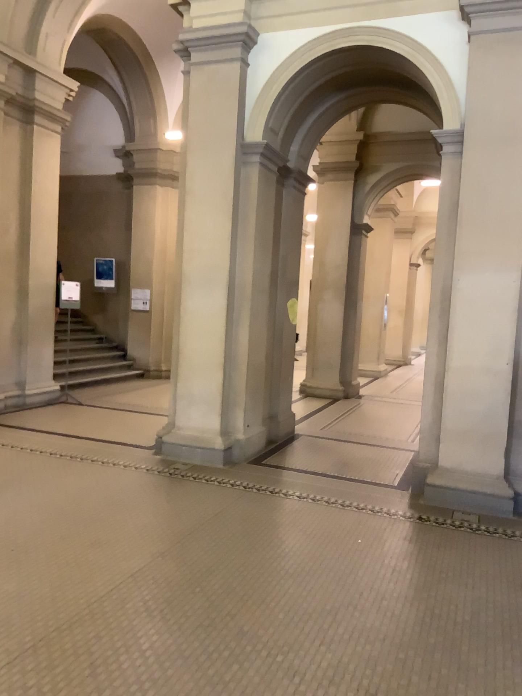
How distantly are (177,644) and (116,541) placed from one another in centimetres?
122

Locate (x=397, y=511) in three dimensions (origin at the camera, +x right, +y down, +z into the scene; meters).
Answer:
(1.08, 1.35, 4.61)

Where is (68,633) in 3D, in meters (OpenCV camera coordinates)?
(-0.90, 1.38, 2.75)

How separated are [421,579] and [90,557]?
6.61 feet

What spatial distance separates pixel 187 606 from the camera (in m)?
3.05

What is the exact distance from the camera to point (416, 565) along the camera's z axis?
12.1 ft

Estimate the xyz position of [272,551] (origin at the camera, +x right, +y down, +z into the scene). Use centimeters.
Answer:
(8, 137, 377)

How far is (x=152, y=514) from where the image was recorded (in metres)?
4.30

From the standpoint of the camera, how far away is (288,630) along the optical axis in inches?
114

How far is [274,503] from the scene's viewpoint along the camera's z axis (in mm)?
4637

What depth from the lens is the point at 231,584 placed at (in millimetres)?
3307

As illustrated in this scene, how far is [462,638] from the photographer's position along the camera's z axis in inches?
115

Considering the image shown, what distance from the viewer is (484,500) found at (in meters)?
4.64

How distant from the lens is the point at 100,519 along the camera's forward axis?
13.6 ft
